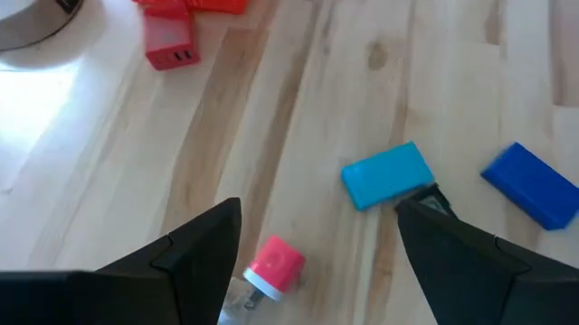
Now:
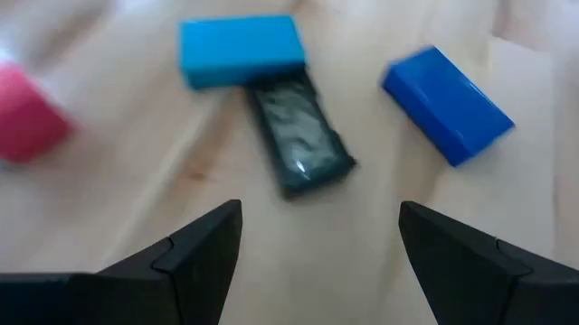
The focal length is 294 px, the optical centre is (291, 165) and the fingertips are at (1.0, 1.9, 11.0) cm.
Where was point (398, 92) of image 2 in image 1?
[495, 181]
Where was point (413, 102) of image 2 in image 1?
[507, 187]
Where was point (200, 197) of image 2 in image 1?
[391, 288]
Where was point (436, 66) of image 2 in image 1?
[521, 160]
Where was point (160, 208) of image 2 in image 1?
[372, 301]
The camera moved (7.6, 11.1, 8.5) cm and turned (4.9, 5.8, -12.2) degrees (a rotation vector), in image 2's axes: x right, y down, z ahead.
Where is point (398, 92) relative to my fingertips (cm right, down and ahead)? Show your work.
Match in image 1: (495, 181)
Lens distortion: small
With the camera's turn undone = (495, 181) rotated by (-4.9, -5.8, 12.2) degrees = (446, 242)
Disparity in y = 242 - 92 = 150 px
Pixels from centre = 242 - 165 = 77 px
Depth = (focal length * move down - pixels from centre * move ahead) / disparity = (294 * 11.1 - 77 * 8.5) / 150 = (3263.4 - 654.5) / 150 = 2608.9 / 150 = 17.4 cm
Right of the camera = (x - centre x) * depth / focal length = (398 - 291) * 17.4 / 294 = 6.3 cm
Down from the camera = (y - centre y) * depth / focal length = (92 - 165) * 17.4 / 294 = -4.3 cm
From the fingertips = (right, down, depth) - fingertips = (6.3, -4.3, 17.4) - (1.0, 1.9, 11.0) = (5.3, -6.2, 6.4) cm
Between the fingers? no
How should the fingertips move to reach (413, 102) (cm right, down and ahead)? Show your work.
Match in image 1: (507, 187)
Lens distortion: small
With the camera's turn undone = (507, 187) rotated by (-4.9, -5.8, 12.2) degrees = (456, 250)
Disparity in y = 250 - 102 = 148 px
Pixels from centre = 250 - 165 = 85 px
Depth = (focal length * move down - pixels from centre * move ahead) / disparity = (294 * 11.1 - 85 * 8.5) / 148 = (3263.4 - 722.5) / 148 = 2540.9 / 148 = 17.2 cm
Right of the camera = (x - centre x) * depth / focal length = (413 - 291) * 17.2 / 294 = 7.1 cm
Down from the camera = (y - centre y) * depth / focal length = (102 - 165) * 17.2 / 294 = -3.7 cm
From the fingertips = (right, down, depth) - fingertips = (7.1, -3.7, 17.2) - (1.0, 1.9, 11.0) = (6.1, -5.6, 6.2) cm
Between the fingers? no
